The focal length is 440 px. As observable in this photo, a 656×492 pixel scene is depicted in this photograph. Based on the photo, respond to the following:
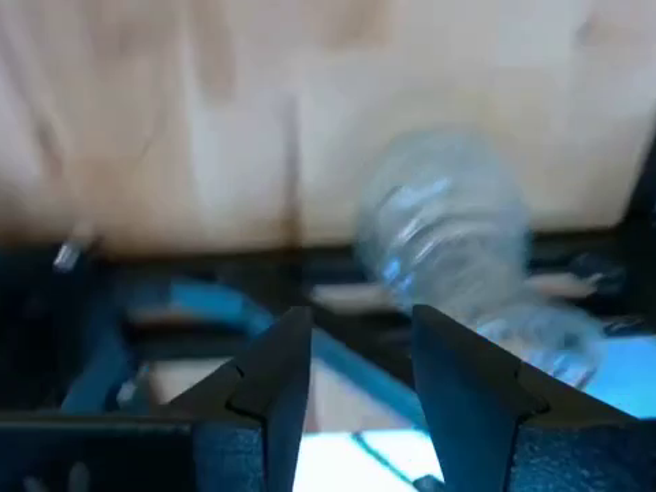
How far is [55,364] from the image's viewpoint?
0.246 m

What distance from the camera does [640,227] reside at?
25.4 centimetres

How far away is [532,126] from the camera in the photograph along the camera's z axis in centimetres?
22.5

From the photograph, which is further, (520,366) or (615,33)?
(615,33)

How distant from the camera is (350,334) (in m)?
0.193

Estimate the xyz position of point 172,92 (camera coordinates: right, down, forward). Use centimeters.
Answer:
(-7.3, -7.2, 20.8)

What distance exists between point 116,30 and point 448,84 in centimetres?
15.2

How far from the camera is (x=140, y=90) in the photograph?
0.207 m

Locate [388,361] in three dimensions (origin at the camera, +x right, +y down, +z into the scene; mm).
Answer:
(25, 47, 180)

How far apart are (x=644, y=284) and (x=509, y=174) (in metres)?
0.087

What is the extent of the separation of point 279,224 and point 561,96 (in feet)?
0.520

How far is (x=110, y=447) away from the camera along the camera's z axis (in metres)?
0.034

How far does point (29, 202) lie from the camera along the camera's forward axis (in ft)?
0.769

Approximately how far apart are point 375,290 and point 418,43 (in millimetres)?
133

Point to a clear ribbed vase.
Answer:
[454, 246]

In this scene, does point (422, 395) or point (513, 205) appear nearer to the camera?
point (422, 395)

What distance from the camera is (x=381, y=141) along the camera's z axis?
0.226 m

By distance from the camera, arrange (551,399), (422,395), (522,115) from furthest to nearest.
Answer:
(522,115) > (422,395) > (551,399)
